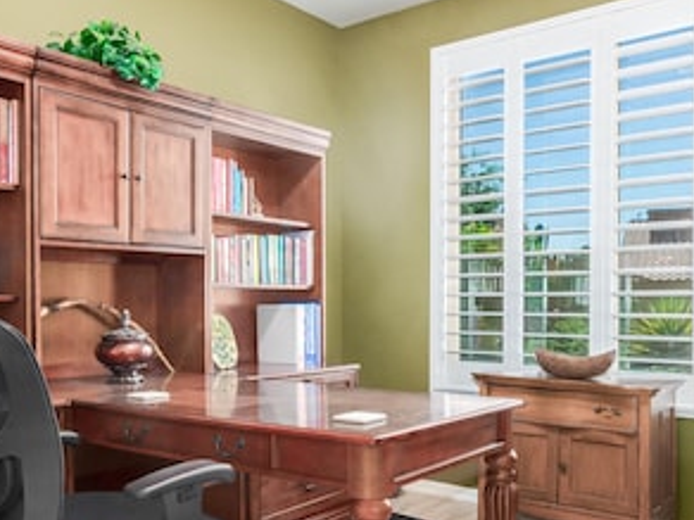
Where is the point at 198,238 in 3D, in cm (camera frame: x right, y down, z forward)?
(-68, -9, 333)

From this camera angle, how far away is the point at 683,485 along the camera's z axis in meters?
3.39

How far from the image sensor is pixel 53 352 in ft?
10.4

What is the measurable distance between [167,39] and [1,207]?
1453 mm

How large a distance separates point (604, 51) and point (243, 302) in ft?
7.74

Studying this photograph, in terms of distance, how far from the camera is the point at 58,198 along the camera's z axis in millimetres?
2778

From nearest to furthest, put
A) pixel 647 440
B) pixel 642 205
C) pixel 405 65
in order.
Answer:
1. pixel 647 440
2. pixel 642 205
3. pixel 405 65

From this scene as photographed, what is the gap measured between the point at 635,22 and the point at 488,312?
1.71m

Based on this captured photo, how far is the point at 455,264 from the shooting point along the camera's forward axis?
4338 mm

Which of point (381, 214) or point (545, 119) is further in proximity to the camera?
point (381, 214)

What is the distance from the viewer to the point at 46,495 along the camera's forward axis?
5.25 ft

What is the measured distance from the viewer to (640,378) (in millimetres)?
3304

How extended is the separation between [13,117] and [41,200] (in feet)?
1.04

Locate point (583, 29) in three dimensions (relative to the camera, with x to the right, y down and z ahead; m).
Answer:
(1.26, -1.21, 3.86)

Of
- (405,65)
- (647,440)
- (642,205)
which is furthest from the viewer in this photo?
(405,65)

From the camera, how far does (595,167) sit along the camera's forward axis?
3728mm

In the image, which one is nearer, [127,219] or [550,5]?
[127,219]

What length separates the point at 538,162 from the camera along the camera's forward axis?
157 inches

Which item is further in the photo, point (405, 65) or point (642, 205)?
point (405, 65)

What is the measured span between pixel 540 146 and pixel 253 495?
2391 millimetres

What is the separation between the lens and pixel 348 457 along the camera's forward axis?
5.80 ft

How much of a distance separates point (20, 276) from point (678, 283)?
9.68 ft

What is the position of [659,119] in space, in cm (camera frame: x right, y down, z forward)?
(155, -69, 356)
